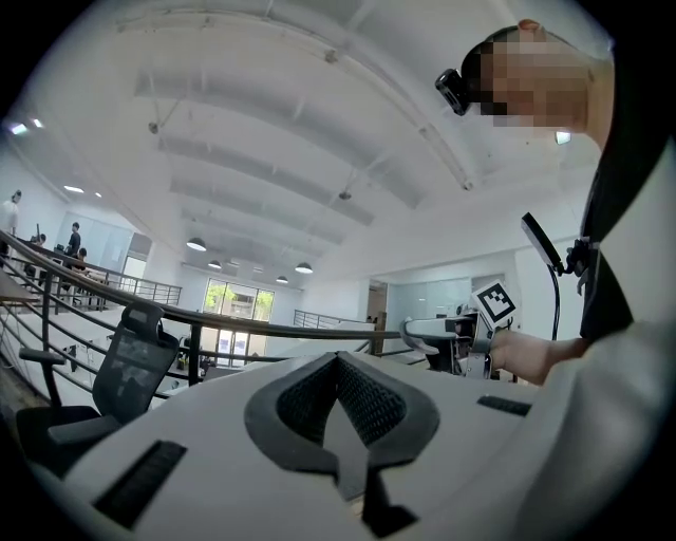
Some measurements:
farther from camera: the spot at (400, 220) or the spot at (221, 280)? the spot at (221, 280)
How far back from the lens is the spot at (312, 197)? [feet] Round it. approx. 12 ft
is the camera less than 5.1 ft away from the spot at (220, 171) no
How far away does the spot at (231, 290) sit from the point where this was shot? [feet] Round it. approx. 22 ft
